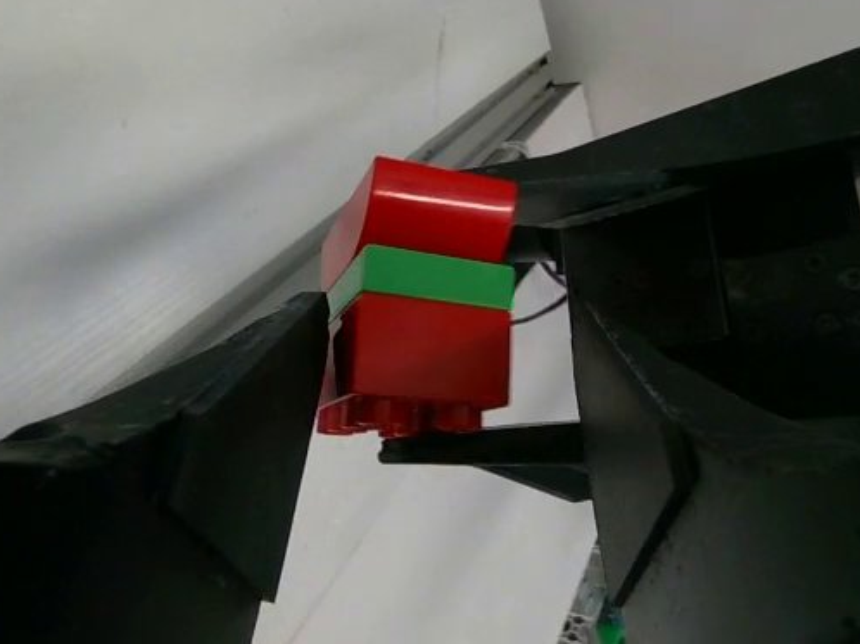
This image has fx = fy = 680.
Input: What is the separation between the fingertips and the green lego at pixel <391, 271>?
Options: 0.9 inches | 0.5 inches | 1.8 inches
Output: 0.9 inches
